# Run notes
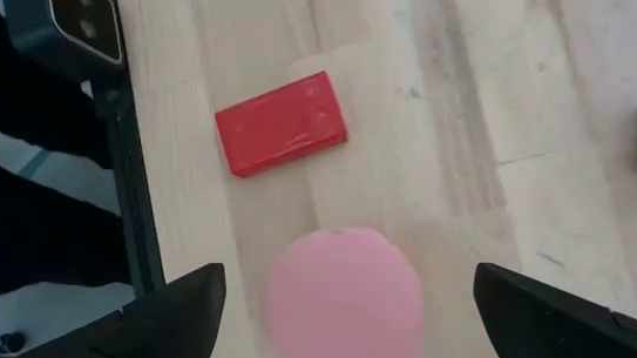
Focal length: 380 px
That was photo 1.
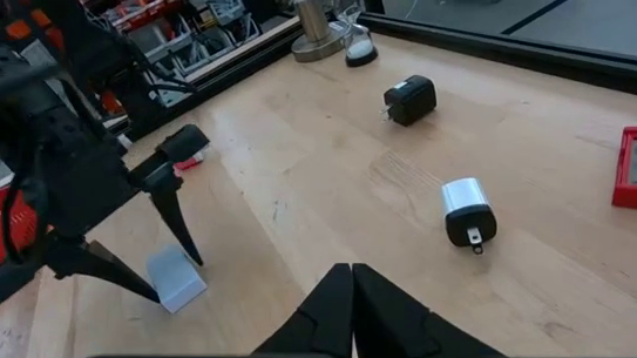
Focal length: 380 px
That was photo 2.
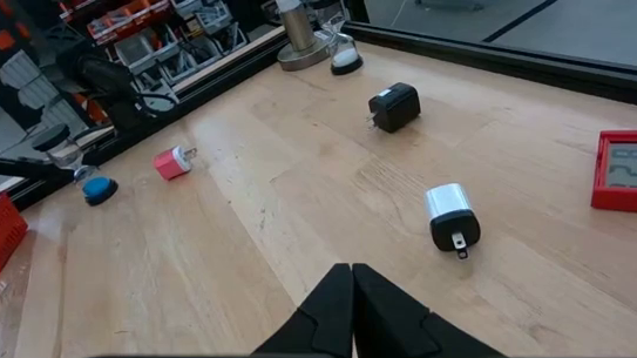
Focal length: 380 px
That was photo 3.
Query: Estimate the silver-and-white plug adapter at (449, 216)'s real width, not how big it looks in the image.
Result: I'd estimate 2.7 centimetres.
